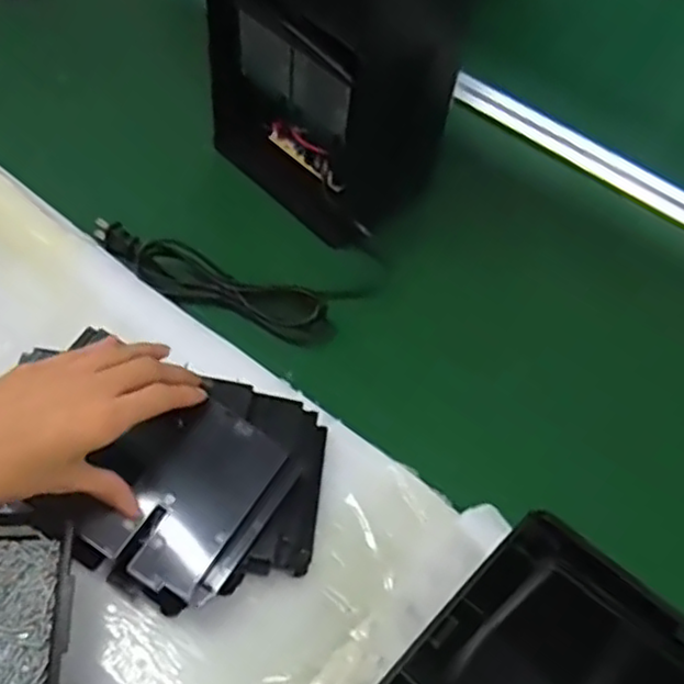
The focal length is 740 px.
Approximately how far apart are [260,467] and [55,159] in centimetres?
51.2

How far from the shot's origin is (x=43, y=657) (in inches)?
16.03

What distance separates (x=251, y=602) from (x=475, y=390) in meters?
0.370

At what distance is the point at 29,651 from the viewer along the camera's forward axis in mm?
411

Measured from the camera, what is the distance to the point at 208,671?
1.476 ft

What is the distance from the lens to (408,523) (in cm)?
52.1

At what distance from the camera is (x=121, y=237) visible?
0.684 meters

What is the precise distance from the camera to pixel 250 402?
20.51 inches

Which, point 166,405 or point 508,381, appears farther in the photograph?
point 508,381

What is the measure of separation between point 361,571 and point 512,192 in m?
0.413

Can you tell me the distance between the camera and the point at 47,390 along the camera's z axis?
0.406 metres

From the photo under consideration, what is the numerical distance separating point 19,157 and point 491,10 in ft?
2.263

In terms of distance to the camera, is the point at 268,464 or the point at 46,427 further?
the point at 268,464

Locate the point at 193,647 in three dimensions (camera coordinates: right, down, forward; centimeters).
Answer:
(-9.8, 20.2, 45.9)

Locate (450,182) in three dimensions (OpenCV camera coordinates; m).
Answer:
(0.101, -0.148, 0.741)

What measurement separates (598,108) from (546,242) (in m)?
0.574

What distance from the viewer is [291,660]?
1.500ft

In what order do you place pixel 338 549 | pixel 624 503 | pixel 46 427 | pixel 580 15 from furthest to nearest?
pixel 580 15, pixel 624 503, pixel 338 549, pixel 46 427

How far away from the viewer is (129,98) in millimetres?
830

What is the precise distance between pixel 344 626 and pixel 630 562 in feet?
1.150

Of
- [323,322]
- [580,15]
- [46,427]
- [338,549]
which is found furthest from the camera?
[580,15]

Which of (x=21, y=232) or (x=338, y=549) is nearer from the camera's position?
(x=338, y=549)

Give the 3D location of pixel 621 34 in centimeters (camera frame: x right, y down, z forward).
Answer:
(39.5, -43.2, 116.2)
